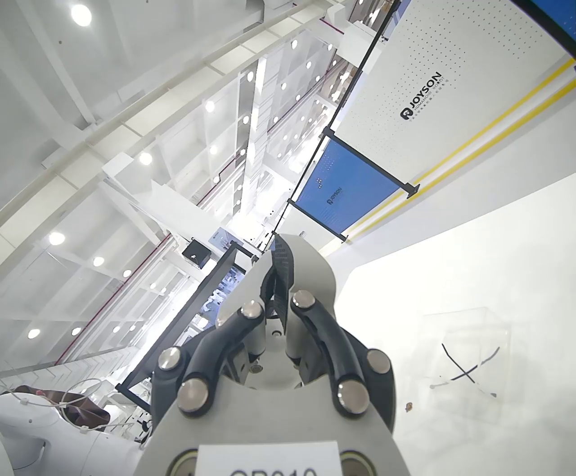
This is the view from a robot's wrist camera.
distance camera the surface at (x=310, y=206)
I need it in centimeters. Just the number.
311.0
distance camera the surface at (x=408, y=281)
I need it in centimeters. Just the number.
47.1
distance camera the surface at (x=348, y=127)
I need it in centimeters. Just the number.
186.8
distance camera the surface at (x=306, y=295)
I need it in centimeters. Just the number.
8.7
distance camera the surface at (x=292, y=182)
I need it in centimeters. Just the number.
513.0
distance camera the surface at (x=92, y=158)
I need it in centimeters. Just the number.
231.5
